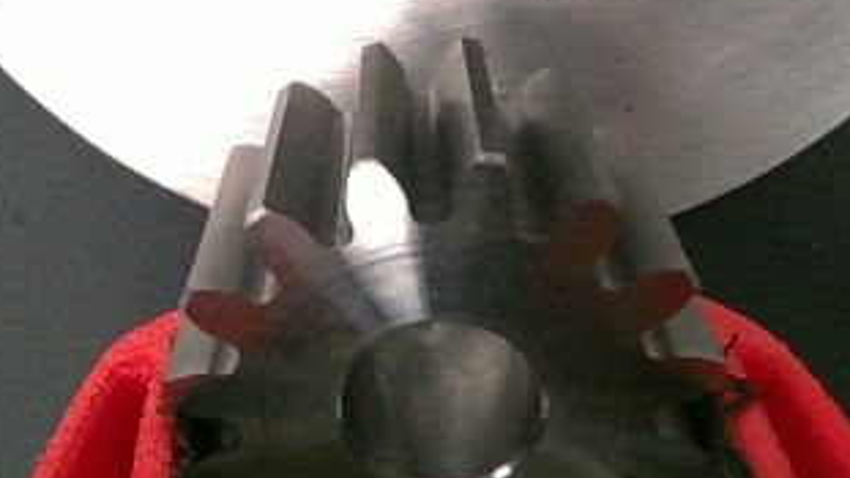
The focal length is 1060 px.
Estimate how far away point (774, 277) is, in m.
0.136
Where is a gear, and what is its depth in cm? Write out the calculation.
Pixel: (444, 348)
Endpoints: (193, 447), (666, 219)
Size in the image = √((666 − 193)² + (447 − 219)²) = 525 px
Actual size ≈ 4.1 cm
Distance from the camera = focal length × actual size ÷ size in the image = 1060 × 4.1 ÷ 525 = 8.3 cm
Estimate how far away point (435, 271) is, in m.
0.075
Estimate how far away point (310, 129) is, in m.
0.096
